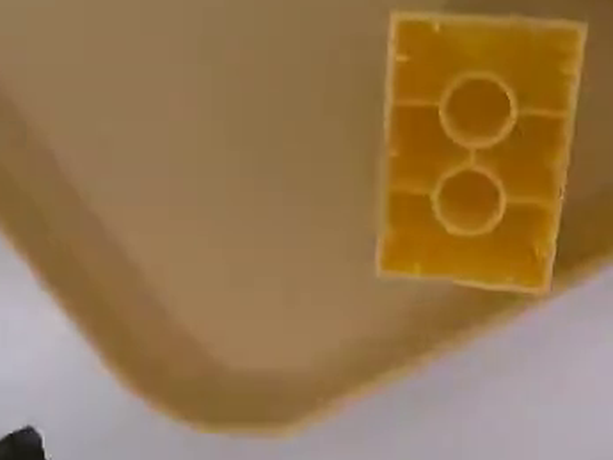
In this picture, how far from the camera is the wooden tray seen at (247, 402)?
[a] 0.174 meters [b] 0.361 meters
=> [a] 0.174 meters
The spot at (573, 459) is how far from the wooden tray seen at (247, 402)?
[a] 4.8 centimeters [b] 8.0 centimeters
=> [b] 8.0 centimeters
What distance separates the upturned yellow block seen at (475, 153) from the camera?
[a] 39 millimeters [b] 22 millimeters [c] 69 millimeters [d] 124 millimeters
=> [d] 124 millimeters
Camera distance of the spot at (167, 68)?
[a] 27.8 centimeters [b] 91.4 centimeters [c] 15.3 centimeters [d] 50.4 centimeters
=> [c] 15.3 centimeters
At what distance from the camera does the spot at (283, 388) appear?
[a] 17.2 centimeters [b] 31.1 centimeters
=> [a] 17.2 centimeters
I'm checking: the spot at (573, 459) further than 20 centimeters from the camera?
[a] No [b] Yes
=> [a] No
